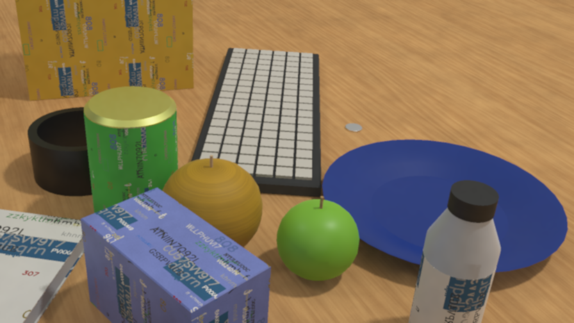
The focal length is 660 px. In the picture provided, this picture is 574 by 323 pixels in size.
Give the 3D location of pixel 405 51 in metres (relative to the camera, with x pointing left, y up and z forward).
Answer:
(-0.182, 0.168, 1.006)

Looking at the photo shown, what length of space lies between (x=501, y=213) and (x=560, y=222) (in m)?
0.055

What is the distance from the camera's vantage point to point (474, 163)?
0.682 metres

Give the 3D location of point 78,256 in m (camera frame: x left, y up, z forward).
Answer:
(0.169, -0.076, 0.533)

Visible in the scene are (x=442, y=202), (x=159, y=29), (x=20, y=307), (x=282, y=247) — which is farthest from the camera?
(x=159, y=29)

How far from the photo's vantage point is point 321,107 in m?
0.811

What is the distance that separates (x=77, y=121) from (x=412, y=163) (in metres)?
0.345

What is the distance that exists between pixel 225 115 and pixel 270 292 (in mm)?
281

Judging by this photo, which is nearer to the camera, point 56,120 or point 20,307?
point 20,307

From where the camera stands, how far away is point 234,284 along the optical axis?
403 millimetres

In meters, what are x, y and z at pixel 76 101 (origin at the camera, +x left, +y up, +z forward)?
(0.251, 0.071, 0.786)

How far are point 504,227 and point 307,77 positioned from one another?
13.58 inches

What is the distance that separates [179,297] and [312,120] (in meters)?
0.384

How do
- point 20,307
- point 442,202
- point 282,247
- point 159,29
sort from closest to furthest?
1. point 20,307
2. point 282,247
3. point 442,202
4. point 159,29

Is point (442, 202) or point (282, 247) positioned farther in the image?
point (442, 202)

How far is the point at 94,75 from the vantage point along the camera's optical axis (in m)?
0.789

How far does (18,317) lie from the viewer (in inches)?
17.73

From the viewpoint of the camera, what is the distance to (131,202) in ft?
1.550

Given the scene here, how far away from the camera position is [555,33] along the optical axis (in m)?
1.130

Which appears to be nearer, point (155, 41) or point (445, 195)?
point (445, 195)

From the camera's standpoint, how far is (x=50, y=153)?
1.936ft

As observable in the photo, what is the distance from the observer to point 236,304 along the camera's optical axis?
0.409 metres

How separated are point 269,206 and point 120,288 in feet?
0.667
